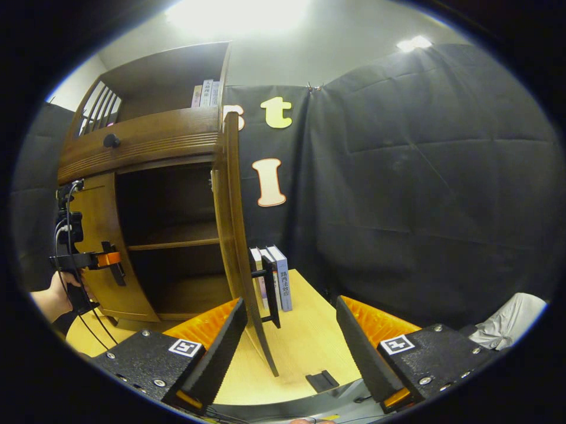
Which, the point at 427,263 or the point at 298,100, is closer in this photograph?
the point at 427,263

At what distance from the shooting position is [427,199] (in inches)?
23.82

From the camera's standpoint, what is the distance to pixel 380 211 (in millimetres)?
816

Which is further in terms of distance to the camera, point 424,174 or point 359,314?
point 424,174

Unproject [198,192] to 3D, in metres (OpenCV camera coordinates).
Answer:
(-0.367, -0.098, 0.755)

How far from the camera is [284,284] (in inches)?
23.87

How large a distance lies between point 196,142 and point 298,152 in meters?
0.877

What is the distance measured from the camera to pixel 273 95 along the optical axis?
1.070 meters

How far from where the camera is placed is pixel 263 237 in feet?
3.718

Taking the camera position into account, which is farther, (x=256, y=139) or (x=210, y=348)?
(x=256, y=139)

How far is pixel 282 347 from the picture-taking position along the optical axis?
0.424 m

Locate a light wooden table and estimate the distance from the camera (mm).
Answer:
(306,347), 411 mm

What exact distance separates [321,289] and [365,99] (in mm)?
1413

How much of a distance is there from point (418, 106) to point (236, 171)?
2.993 feet

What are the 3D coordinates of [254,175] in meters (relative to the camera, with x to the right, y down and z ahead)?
(-0.168, -0.245, 1.076)

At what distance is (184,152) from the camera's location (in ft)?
1.230

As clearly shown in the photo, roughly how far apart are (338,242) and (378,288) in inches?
15.08

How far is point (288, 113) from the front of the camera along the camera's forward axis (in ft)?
3.661
